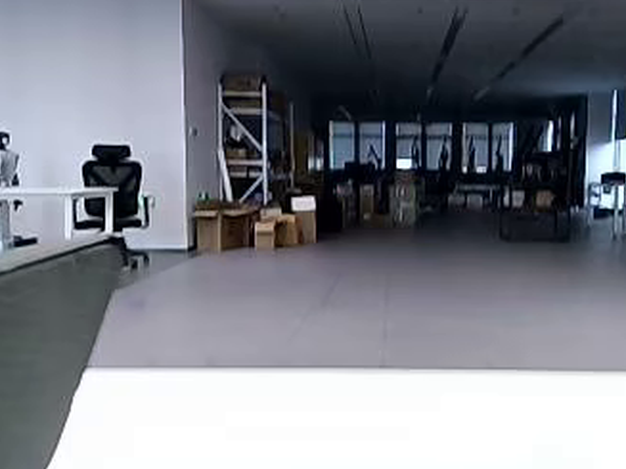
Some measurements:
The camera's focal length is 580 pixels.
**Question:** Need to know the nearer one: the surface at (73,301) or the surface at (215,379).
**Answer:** The surface at (73,301).

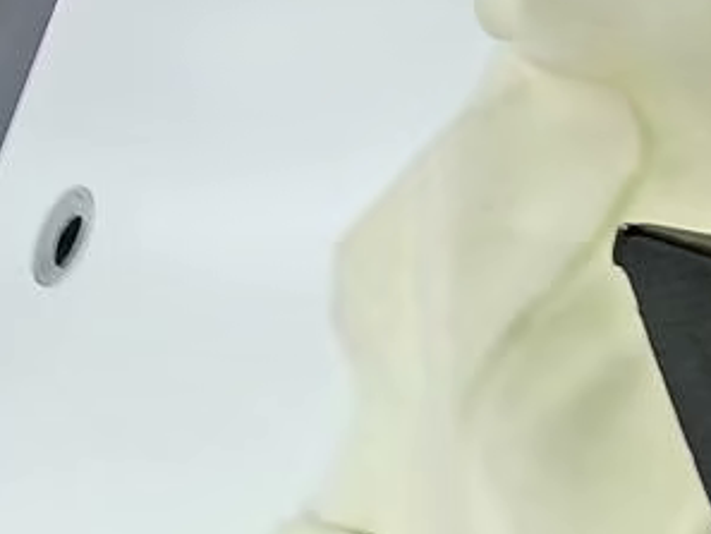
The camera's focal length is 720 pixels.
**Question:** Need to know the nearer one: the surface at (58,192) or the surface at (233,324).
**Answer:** The surface at (233,324).

